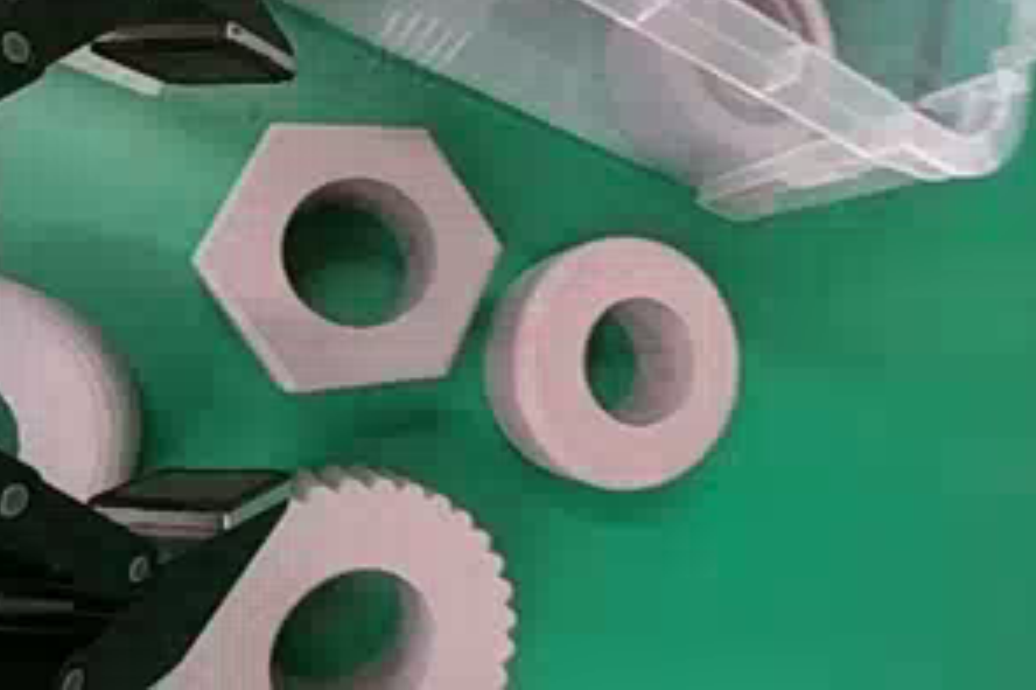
[INFO] the hex nut near x=376, y=169 breadth (cm): 9.4
[INFO] measured depth of the hex nut near x=376, y=169 (cm): 25.5
